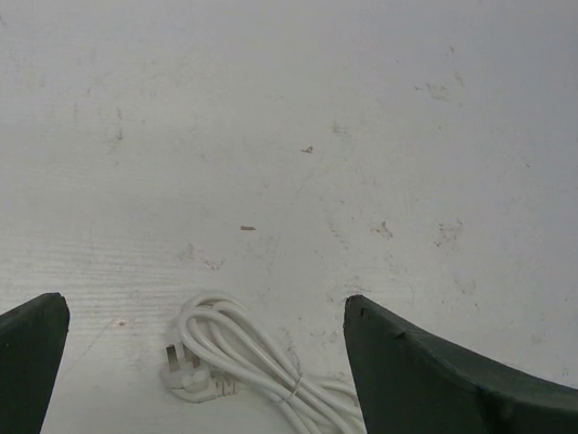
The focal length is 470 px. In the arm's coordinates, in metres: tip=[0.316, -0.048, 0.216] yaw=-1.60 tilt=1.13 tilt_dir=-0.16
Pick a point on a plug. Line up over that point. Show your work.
Plug: pixel (194, 382)
Spot straight below the gripper: (142, 334)
Gap right in the image ≈ 0.039 m
Gap up in the image ≈ -0.034 m
Image right, in the arm's axes = (cos(yaw), sin(yaw)) = (cos(-1.60), sin(-1.60)) = (-0.029, -1.000)
Image up, in the arm's axes = (-sin(yaw), cos(yaw)) = (1.000, -0.029)
Move = gap right · image right + gap up · image up = 0.039 · (-0.029, -1.000) + (-0.034) · (1.000, -0.029) = (-0.035, -0.038) m
New position = tip + move = (0.316, -0.048) + (-0.035, -0.038) = (0.281, -0.086) m
Distance to move = √((-0.035)² + (-0.038)²) = 0.052 m
Lined up to begin with (within 0.02 m)? 0.052 ≥ 0.02, so no
